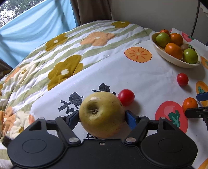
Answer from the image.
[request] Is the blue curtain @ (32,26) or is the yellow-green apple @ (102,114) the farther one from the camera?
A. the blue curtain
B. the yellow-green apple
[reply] A
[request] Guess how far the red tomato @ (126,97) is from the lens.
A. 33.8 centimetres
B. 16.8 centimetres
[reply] B
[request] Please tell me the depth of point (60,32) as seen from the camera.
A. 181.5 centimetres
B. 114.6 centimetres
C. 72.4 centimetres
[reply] B
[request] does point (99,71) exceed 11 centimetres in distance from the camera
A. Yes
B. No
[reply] A
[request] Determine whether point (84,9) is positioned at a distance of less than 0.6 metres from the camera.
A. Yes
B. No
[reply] B
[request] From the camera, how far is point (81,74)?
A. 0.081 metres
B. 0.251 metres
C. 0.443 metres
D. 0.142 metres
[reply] B
